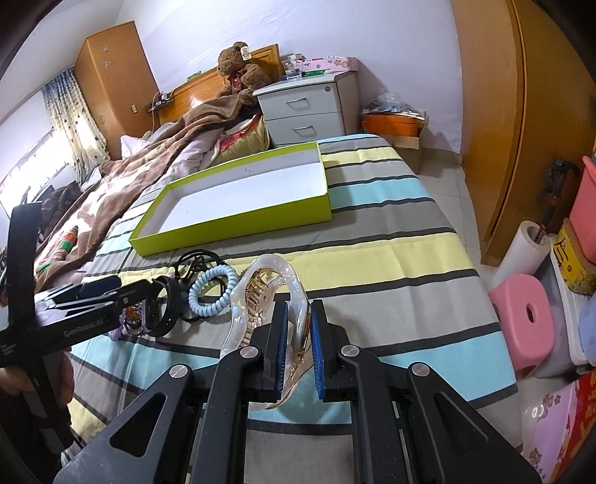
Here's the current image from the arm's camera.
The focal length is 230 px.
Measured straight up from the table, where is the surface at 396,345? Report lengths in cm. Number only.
0.0
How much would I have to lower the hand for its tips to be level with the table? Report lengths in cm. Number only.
3.9
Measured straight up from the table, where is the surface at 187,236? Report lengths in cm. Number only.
1.8
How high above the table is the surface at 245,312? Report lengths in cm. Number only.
5.3
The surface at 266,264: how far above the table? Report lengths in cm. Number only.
5.7
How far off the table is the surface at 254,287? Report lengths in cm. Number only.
5.4
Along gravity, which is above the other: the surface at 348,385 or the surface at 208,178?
surface at 348,385
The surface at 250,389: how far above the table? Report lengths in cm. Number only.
8.6
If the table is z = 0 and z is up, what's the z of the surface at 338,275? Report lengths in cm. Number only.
0.0
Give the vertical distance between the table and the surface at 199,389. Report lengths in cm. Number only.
9.0
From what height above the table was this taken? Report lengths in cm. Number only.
15.5
